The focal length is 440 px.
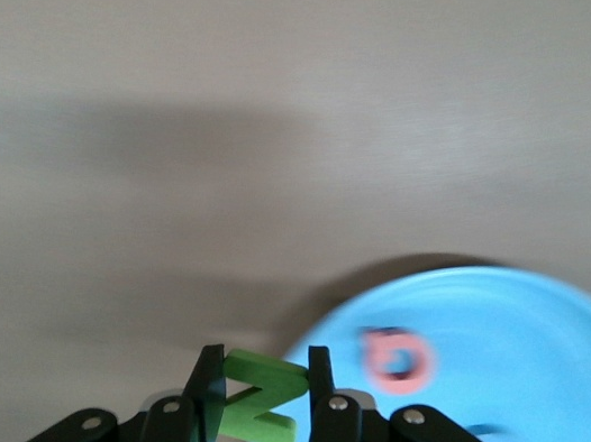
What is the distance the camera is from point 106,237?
0.215 metres

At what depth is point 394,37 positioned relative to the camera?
200 millimetres

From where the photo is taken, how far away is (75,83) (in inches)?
8.01

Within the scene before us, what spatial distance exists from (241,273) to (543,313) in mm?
149

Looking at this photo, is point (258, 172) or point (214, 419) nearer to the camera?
point (214, 419)

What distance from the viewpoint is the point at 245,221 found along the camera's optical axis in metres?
0.214

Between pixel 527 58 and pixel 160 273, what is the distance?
20.5cm

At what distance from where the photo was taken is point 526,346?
0.717ft

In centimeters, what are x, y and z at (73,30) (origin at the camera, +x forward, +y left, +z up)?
(20.0, 10.4, 8.9)

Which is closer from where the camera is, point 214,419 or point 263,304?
point 214,419

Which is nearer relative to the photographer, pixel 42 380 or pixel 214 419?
pixel 214 419

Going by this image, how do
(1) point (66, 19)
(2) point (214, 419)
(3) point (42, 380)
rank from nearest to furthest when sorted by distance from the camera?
(2) point (214, 419), (1) point (66, 19), (3) point (42, 380)

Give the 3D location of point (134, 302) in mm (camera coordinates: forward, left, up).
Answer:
(221, 82, -41)

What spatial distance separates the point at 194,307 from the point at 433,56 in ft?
0.554

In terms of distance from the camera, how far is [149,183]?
21.1 cm

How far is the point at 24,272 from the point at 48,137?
0.228 ft

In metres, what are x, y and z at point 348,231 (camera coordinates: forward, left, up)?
(0.215, -0.026, -0.005)

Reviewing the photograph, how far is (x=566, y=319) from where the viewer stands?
0.209m

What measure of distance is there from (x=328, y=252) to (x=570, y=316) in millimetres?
120

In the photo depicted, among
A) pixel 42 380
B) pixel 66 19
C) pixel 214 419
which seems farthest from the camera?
pixel 42 380

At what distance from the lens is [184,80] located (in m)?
0.204

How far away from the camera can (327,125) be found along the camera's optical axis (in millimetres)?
207

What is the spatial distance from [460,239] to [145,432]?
167 millimetres
